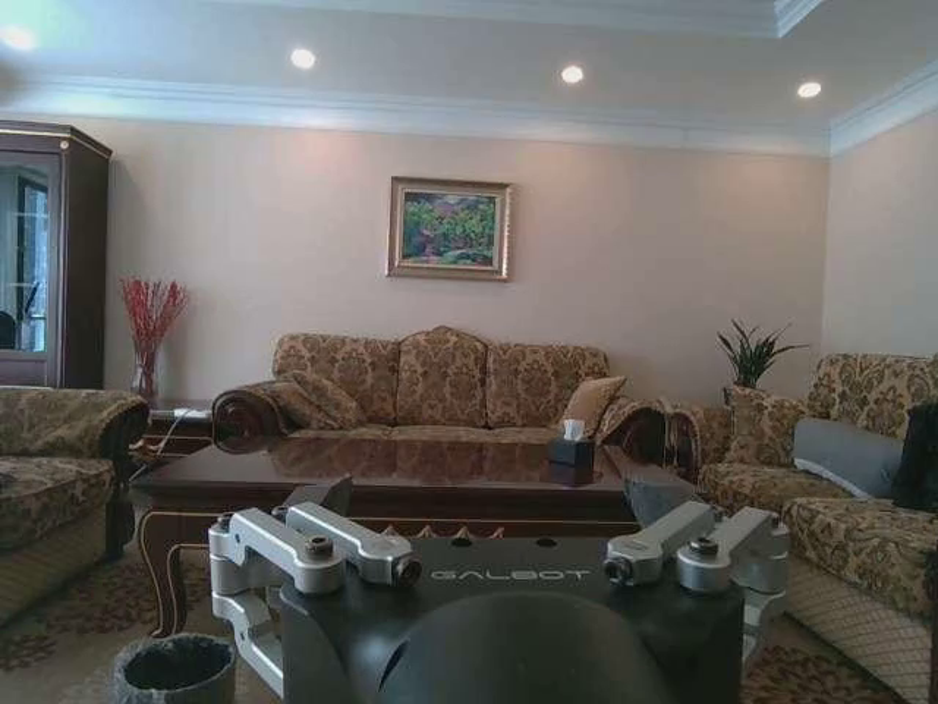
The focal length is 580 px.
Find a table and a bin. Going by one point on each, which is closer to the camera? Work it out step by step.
Table: at (397, 475), depth: about 178.2 cm
Bin: at (178, 668), depth: about 122.3 cm
Depths: 122.3 < 178.2
Closer to the camera: bin
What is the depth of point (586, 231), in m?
3.78
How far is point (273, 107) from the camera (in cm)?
365.1
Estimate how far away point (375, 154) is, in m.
3.70
